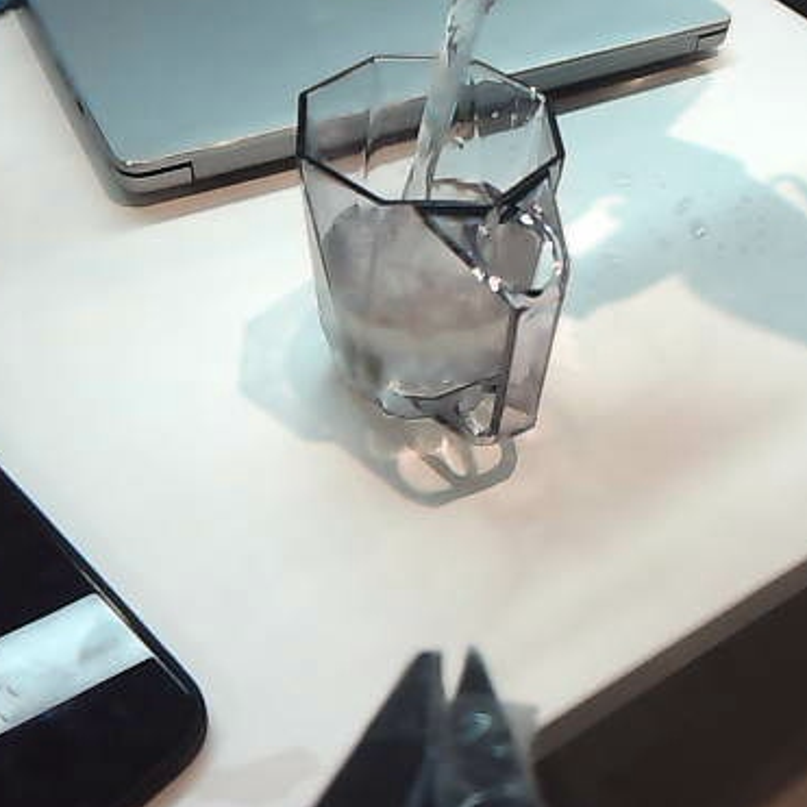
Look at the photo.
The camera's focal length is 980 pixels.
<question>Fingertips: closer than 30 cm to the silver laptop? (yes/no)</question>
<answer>no</answer>
